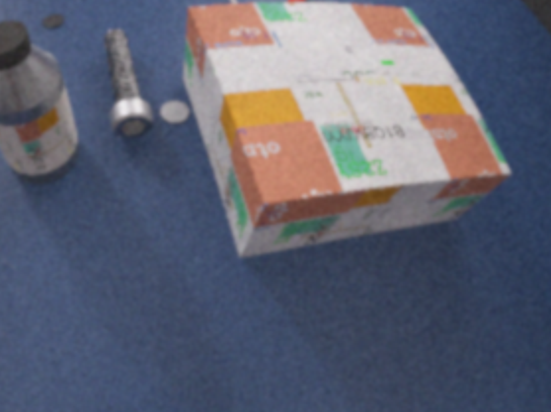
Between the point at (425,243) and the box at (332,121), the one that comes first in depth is the box at (332,121).
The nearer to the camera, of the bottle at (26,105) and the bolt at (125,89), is the bottle.
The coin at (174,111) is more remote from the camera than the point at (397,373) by five centimetres.
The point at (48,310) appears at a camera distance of twenty-six centimetres.
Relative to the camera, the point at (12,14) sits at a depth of thirty-eight centimetres.
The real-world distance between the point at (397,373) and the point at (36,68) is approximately thirty centimetres.
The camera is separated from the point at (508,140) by forty-four centimetres.
